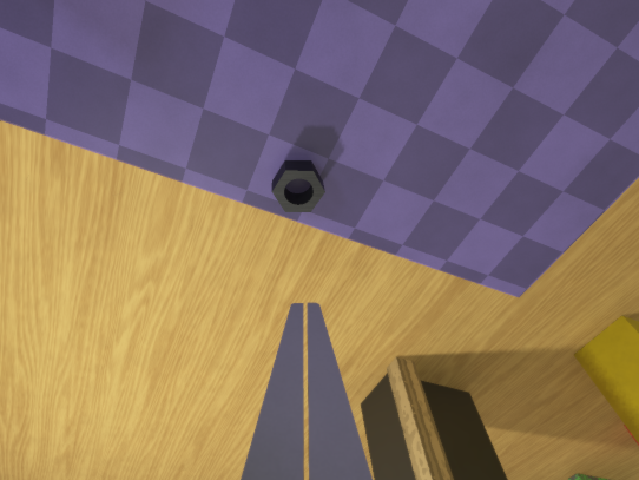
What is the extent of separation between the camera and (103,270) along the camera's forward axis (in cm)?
111.1

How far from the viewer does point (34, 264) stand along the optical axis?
1080 millimetres

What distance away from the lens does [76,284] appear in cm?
113.1

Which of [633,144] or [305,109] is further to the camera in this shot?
[633,144]

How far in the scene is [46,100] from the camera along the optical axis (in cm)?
19.9

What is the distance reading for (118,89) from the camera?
19.9 cm

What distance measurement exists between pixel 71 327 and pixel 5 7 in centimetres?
127.8

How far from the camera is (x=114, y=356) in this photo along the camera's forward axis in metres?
1.315

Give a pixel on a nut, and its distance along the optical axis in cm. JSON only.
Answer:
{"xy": [297, 198], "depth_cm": 23.6}

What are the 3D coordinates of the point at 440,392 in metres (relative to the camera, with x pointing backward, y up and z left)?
(-1.517, -0.567, -0.448)

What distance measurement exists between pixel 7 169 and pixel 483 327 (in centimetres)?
143.2

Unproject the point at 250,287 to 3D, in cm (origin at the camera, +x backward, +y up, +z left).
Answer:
(-119.3, -14.0, 20.5)

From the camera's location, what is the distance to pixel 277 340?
1335 millimetres

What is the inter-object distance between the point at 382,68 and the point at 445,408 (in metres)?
1.489

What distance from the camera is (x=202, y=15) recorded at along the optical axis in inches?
7.31

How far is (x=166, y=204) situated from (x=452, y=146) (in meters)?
0.905
